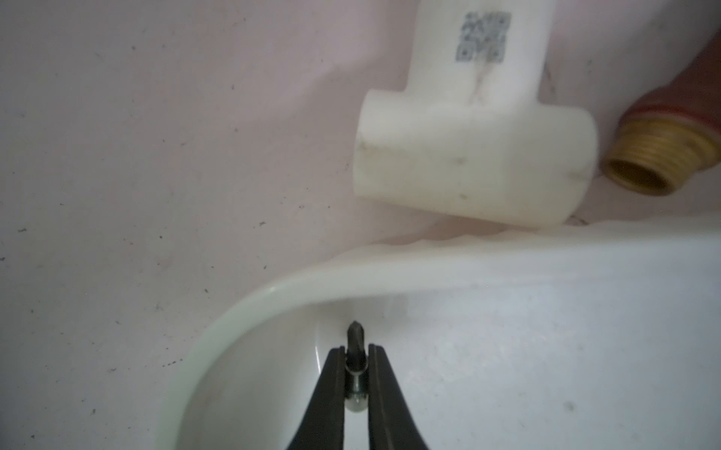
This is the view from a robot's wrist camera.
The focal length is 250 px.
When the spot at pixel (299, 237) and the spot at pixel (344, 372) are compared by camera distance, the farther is the spot at pixel (299, 237).
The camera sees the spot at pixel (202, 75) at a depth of 0.109 m.
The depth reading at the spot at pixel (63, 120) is 0.120 m.
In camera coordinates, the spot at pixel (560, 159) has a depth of 0.063 m.
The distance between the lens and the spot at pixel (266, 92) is 0.106 m.
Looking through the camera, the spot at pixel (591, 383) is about 0.101 m away.
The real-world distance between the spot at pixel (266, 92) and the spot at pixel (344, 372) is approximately 0.105 m.
